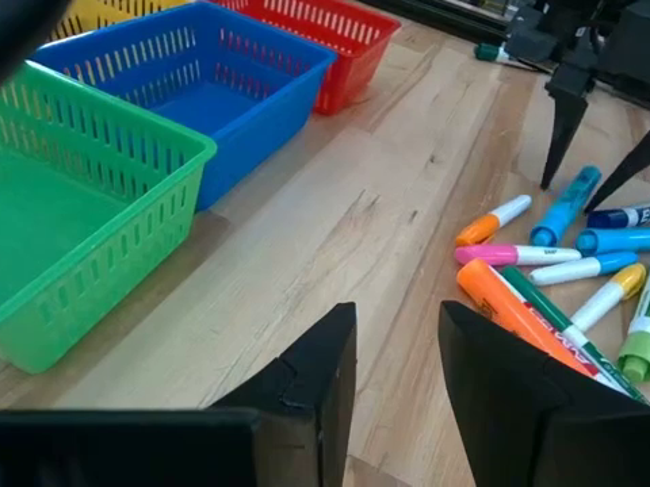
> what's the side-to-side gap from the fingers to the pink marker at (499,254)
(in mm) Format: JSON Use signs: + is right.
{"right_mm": 69}
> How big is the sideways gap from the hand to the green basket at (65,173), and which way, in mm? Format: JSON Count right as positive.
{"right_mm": -166}
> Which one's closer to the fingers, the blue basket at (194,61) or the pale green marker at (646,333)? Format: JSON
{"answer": "pale green marker"}
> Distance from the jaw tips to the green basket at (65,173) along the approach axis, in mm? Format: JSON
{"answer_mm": 131}
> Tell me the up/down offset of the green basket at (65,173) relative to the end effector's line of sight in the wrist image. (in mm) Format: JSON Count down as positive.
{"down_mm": -14}
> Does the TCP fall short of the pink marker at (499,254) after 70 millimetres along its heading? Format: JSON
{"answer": true}
